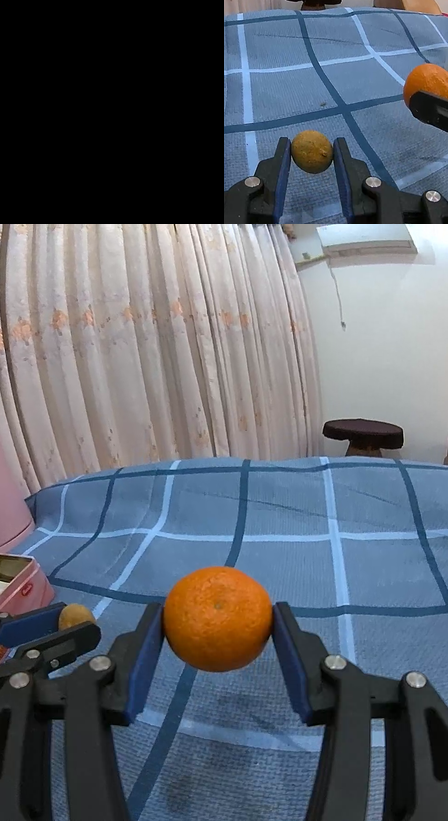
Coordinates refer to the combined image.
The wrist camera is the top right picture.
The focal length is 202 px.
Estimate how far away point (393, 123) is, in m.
0.205
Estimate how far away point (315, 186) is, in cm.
15.0
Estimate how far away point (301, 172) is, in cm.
16.0
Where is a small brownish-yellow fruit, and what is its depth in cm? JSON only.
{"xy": [312, 152], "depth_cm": 11.0}
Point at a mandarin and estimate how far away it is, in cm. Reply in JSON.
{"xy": [431, 79], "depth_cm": 11.8}
